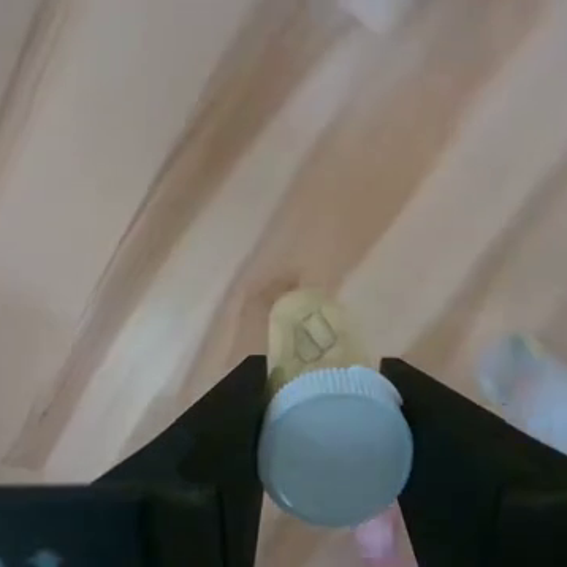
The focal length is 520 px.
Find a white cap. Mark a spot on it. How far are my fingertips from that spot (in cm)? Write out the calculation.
Where the fingertips would meet: at (325, 379), depth: about 11.0 cm
White cap: at (334, 436), depth: about 8.0 cm
Ahead = object depth - fingertip depth = 8.0 - 11.0 = -3.0 cm
Right of the fingertips: about -0.1 cm
Down from the fingertips: about 0.4 cm
Total distance = sqrt(ahead^2 + right^2 + down^2) = sqrt((-3.0)^2 + (-0.1)^2 + 0.4^2) = 3.0 cm
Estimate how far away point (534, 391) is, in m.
0.201
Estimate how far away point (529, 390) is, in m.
0.203
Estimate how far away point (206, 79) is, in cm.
17.5
